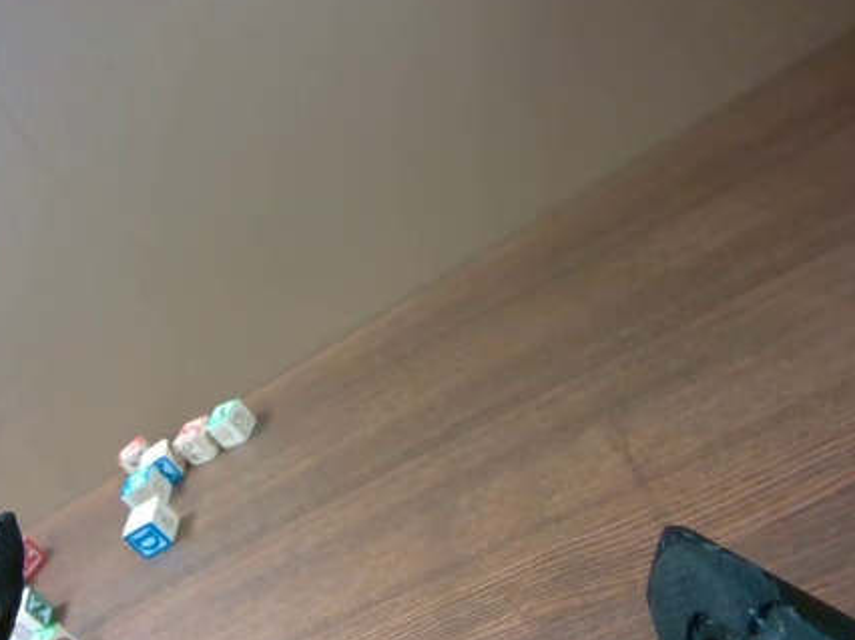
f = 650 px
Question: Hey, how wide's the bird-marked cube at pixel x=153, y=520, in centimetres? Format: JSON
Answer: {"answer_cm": 4.3}

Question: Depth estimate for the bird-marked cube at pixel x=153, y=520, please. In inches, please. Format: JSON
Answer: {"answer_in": 20.3}

